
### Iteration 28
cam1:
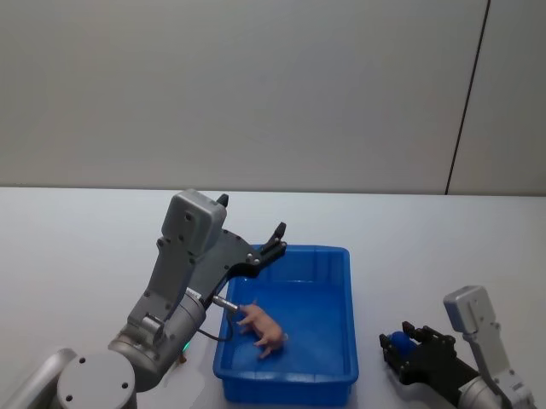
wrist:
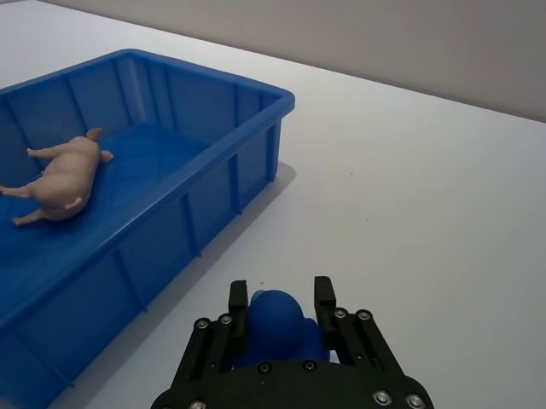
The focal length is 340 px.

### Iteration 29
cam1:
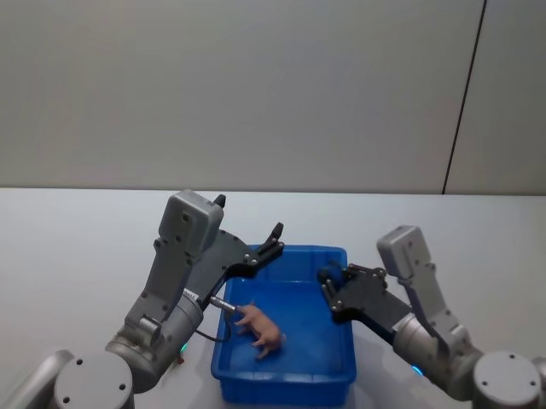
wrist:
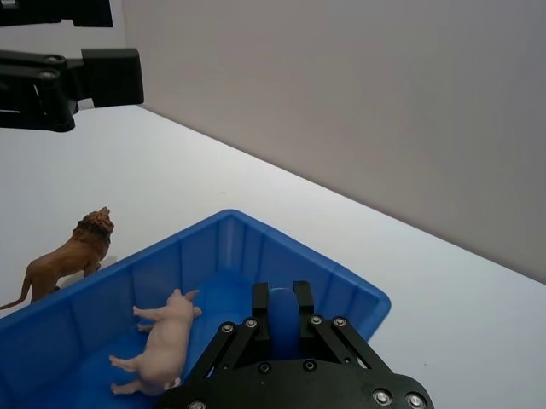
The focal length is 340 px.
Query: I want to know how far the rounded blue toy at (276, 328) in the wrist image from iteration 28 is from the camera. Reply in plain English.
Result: Roughly 15.1 cm.
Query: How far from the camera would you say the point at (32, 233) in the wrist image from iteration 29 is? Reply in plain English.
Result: Roughly 39.4 cm from the viewpoint.
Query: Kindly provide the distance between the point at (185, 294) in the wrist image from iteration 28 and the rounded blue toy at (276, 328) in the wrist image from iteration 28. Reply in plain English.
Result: It's about 7.4 cm.
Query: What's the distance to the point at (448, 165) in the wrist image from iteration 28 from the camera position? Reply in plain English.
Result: Close to 31.8 cm.
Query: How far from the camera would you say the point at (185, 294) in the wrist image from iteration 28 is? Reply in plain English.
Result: Looks like 20.1 cm.
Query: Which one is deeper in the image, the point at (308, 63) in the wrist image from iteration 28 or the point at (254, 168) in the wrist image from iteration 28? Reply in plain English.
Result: Looks like the point at (308, 63) in the wrist image from iteration 28.
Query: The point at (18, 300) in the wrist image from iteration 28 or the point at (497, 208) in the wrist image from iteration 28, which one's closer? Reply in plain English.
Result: The nearer one is the point at (18, 300) in the wrist image from iteration 28.
